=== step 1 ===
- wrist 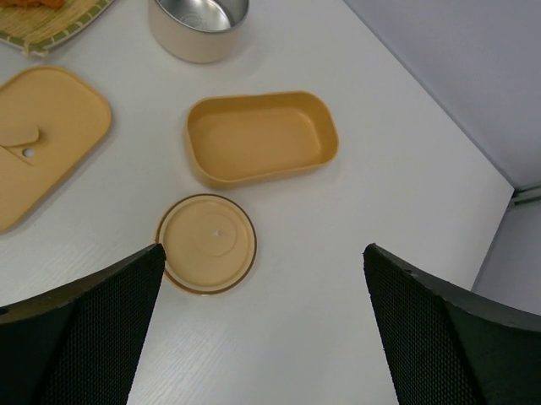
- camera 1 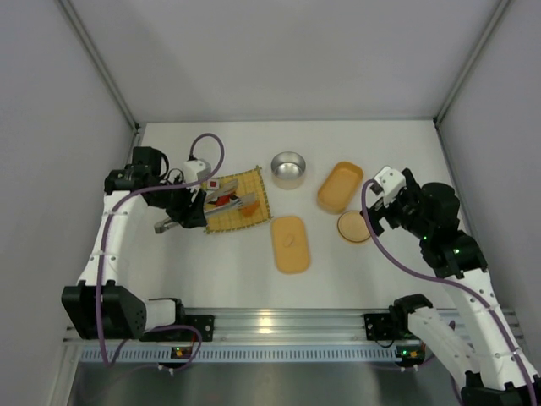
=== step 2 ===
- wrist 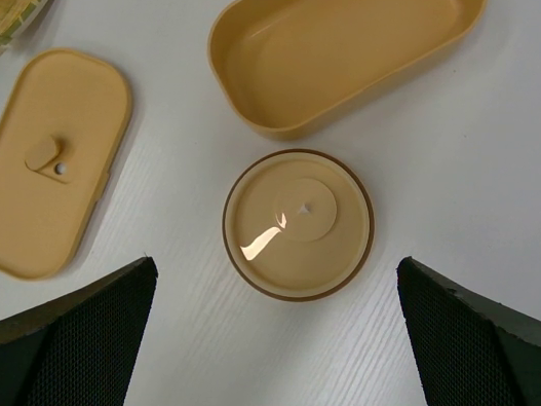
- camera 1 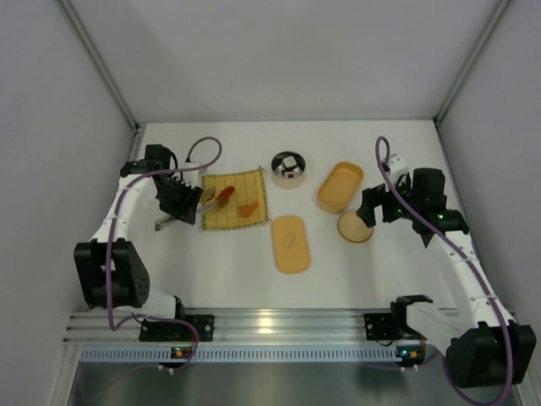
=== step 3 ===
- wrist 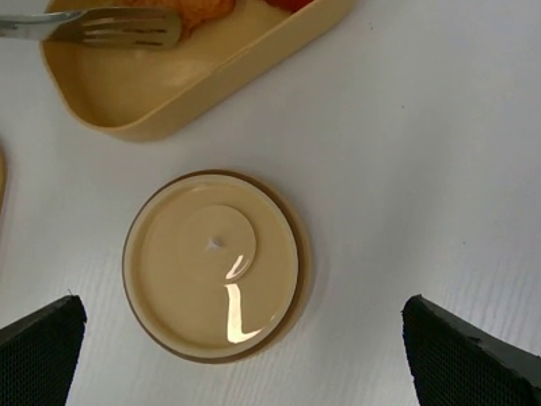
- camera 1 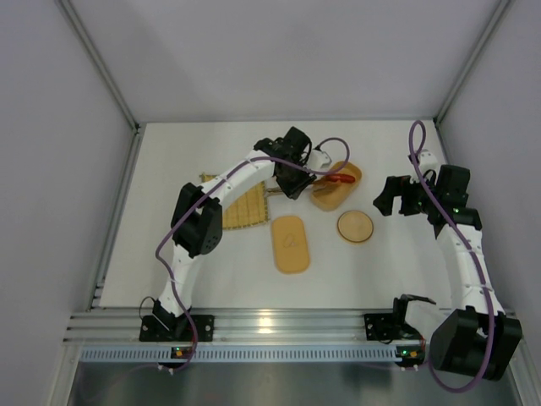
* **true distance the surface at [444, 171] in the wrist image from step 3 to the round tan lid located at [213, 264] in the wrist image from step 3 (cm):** 13.7
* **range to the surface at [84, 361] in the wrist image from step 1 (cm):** 8.5
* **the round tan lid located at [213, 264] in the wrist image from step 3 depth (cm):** 30.2
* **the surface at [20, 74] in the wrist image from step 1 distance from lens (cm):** 33.6
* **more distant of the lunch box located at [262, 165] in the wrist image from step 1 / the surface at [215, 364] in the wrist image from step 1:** lunch box located at [262, 165] in the wrist image from step 1
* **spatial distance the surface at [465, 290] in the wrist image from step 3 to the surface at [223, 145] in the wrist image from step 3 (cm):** 15.9
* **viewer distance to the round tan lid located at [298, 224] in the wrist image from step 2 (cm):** 29.3
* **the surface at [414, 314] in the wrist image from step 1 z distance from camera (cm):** 9.9
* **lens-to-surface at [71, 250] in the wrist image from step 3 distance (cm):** 33.4
